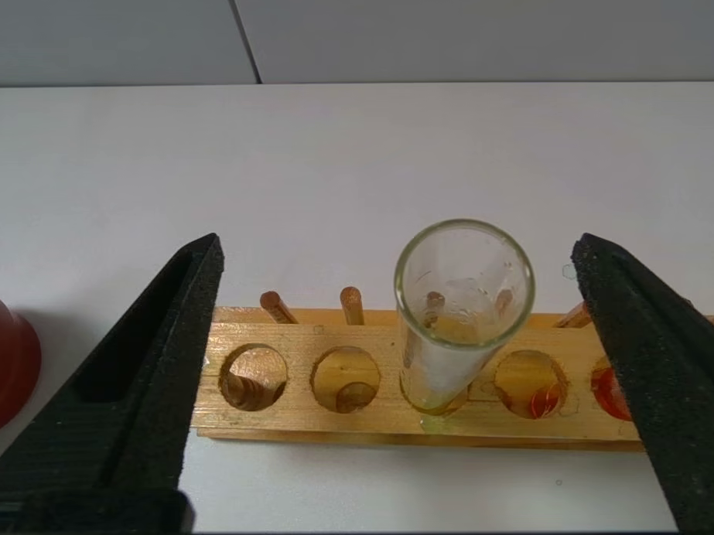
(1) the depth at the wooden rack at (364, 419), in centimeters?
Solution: 16.3 cm
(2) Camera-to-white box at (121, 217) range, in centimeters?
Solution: White box not visible
